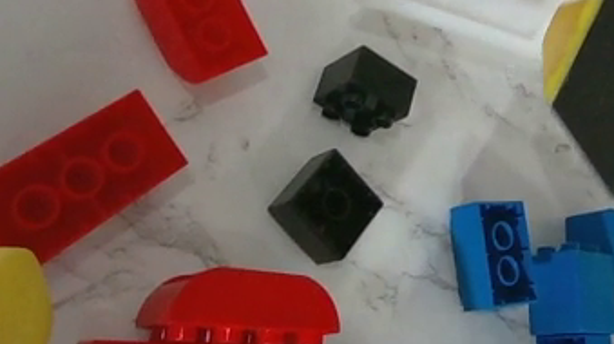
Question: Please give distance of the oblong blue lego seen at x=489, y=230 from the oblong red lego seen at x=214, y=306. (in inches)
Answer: 5.7 inches.

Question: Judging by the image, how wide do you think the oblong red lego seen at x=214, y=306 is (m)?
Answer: 0.025 metres.

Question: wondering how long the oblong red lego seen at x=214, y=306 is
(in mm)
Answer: 66 millimetres.

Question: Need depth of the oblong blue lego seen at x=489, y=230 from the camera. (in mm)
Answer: 331 millimetres.

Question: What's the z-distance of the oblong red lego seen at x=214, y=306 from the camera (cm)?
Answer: 22.8 centimetres.

